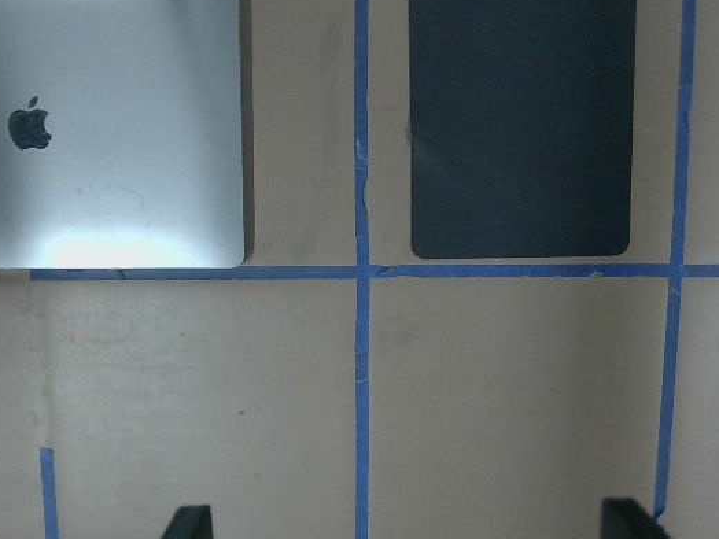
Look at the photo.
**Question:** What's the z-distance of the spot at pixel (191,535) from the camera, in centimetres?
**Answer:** The distance between the lens and the spot at pixel (191,535) is 13 cm.

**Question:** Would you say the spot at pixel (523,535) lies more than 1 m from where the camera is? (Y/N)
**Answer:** N

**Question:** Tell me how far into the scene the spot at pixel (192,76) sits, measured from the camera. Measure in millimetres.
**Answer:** Along the camera's viewing axis, the spot at pixel (192,76) is 462 mm out.

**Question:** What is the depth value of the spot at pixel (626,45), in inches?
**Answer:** The spot at pixel (626,45) sits 18 in from the camera.

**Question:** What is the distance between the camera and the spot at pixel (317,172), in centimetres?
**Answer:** In camera coordinates, the spot at pixel (317,172) has a depth of 47 cm.

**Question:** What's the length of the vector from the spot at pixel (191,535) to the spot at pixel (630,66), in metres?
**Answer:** In the real scene, the spot at pixel (191,535) and the spot at pixel (630,66) are separated by 0.46 m, point to point.

